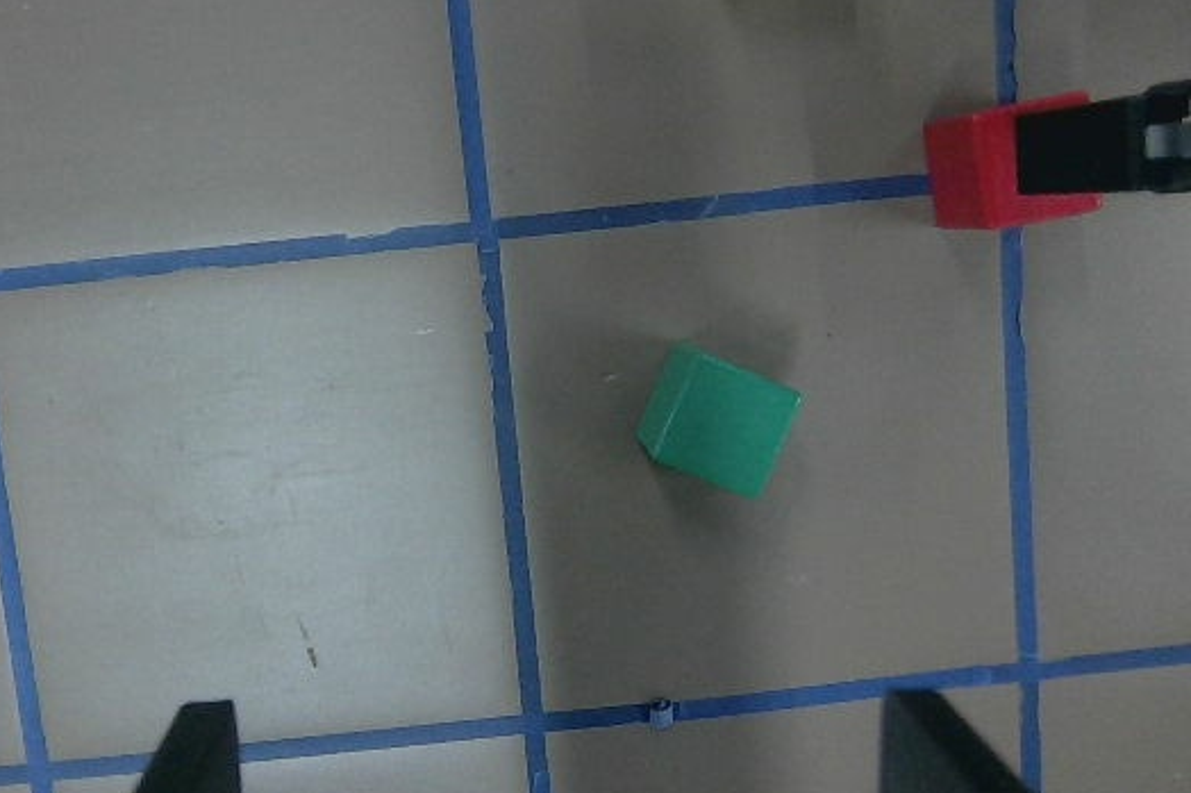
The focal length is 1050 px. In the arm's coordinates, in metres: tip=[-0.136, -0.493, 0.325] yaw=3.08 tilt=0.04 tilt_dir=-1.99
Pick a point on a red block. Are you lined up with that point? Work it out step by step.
Red block: pixel (971, 148)
Spot straight below the gripper: (492, 410)
Error right in the picture ≈ 0.201 m
Error up in the picture ≈ 0.112 m
Picture right, in the arm's axes = (cos(yaw), sin(yaw)) = (cos(3.08), sin(3.08)) = (-0.998, 0.062)
Picture up, in the arm's axes = (-sin(yaw), cos(yaw)) = (-0.062, -0.998)
Move = error right * picture right + error up * picture up = 0.201 * (-0.998, 0.062) + 0.112 * (-0.062, -0.998) = (-0.208, -0.099) m
New position = tip + move = (-0.136, -0.493) + (-0.208, -0.099) = (-0.344, -0.592) m
Distance to move = sqrt((-0.208)^2 + (-0.099)^2) = 0.230 m
Lined up (within 0.02 m)? 0.230 >= 0.02, so no
